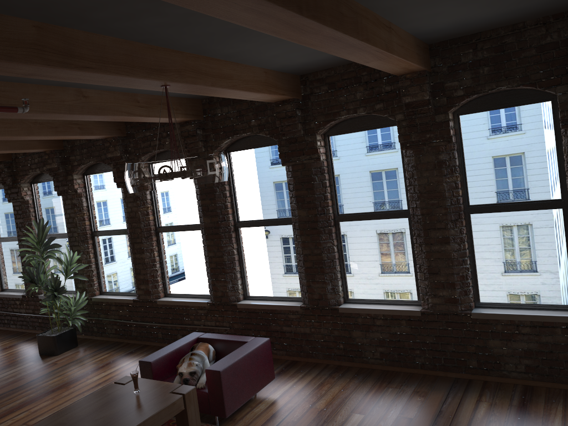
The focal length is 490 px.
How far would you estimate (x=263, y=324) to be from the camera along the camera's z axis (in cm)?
627

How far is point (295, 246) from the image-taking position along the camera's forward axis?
5987 millimetres

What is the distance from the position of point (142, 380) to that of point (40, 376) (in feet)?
9.46

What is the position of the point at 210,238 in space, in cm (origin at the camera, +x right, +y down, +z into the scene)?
(-98, 65, 658)

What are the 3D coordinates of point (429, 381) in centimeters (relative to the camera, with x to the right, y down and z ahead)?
(149, 196, 505)

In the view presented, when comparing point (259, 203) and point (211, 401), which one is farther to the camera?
point (259, 203)

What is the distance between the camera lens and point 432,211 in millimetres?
5031

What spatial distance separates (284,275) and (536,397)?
9.86ft

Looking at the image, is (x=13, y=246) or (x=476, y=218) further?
(x=13, y=246)

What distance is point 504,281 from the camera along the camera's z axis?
193 inches

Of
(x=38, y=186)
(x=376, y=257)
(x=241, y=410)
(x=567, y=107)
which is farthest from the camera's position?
(x=38, y=186)

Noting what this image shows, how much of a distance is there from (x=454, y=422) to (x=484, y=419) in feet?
0.87

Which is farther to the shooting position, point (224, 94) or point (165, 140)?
point (165, 140)

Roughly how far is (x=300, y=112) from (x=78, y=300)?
4.86 metres

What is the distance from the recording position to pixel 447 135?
15.9ft

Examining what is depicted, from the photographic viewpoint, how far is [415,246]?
5233 mm

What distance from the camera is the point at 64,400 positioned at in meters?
5.75

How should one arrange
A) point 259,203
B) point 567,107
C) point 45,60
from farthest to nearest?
point 259,203 → point 567,107 → point 45,60

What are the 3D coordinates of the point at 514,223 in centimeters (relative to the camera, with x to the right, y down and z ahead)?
(225, 32, 481)

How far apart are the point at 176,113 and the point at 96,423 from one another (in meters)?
3.47

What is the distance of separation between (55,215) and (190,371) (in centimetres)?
511

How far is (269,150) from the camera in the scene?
6.20 m

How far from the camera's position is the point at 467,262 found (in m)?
4.98
